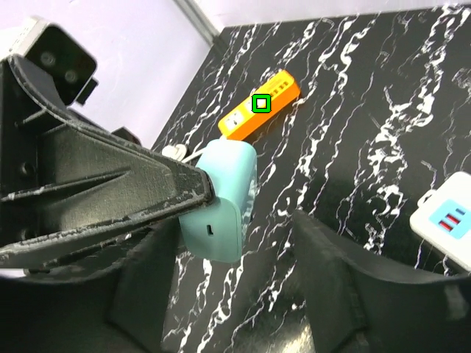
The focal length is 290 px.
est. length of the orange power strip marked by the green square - 16.1 cm
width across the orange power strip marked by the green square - 5.8 cm
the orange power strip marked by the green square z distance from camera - 51.8 cm
